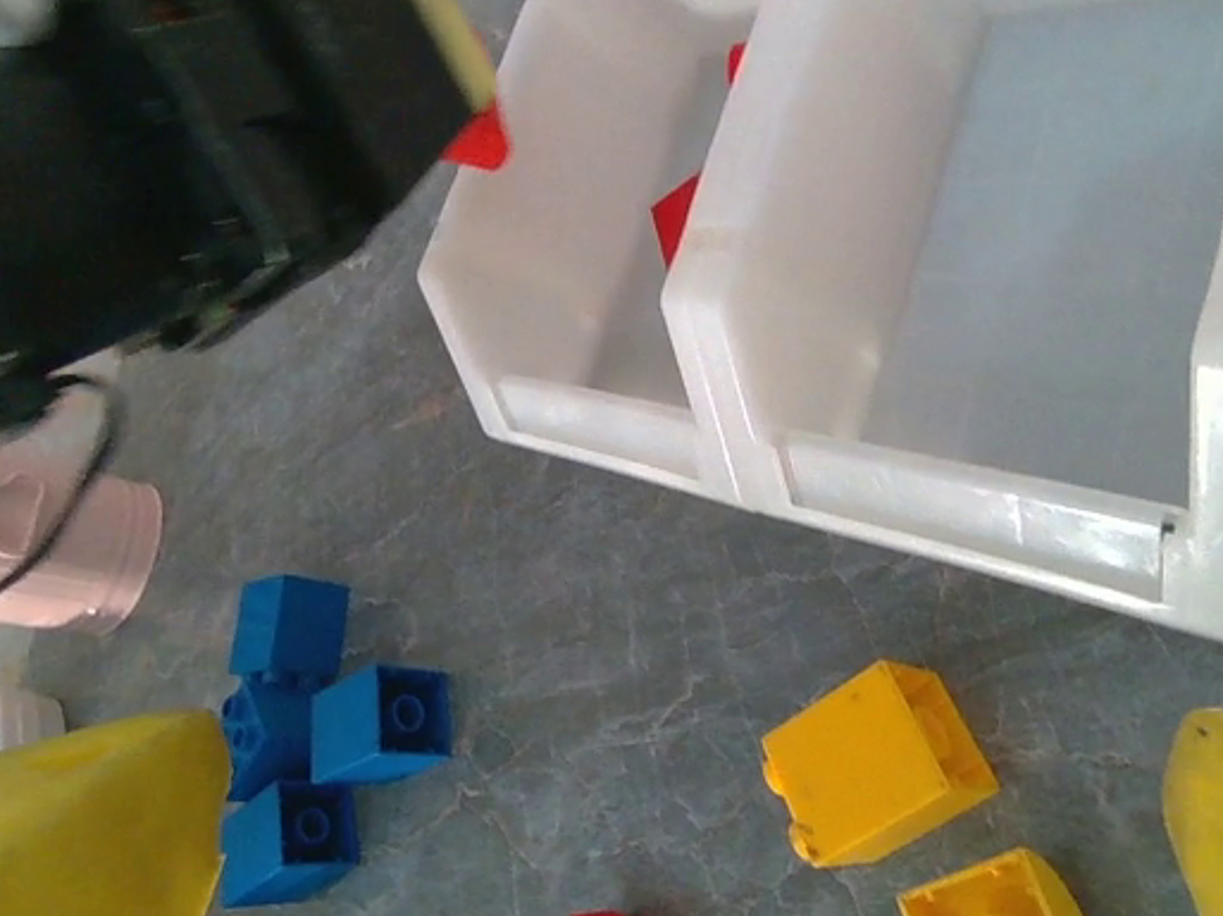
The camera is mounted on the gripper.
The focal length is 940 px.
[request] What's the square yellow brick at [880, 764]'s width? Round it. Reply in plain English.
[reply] About 5 cm.
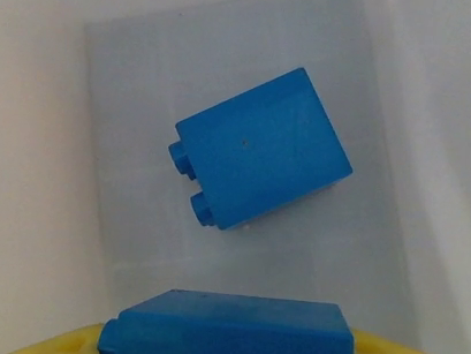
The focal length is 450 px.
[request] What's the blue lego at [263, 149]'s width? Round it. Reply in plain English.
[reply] About 4 cm.
